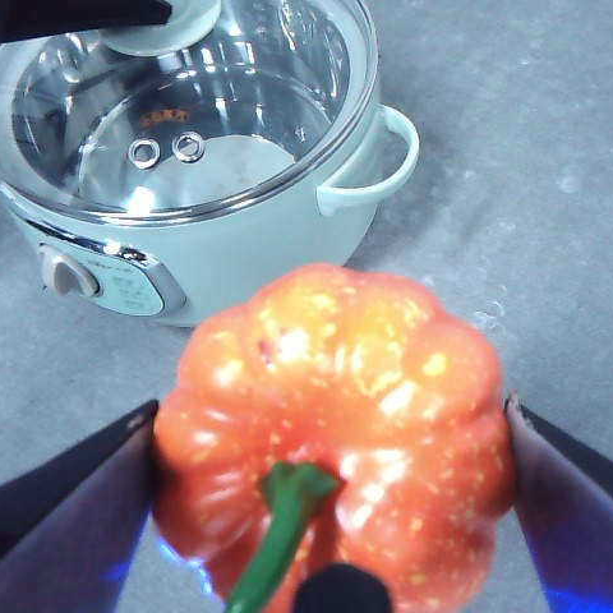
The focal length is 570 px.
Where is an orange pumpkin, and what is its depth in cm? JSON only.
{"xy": [336, 423], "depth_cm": 10.2}
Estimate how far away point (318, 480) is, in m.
0.096
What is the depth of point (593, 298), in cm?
40.9
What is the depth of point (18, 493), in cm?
7.6
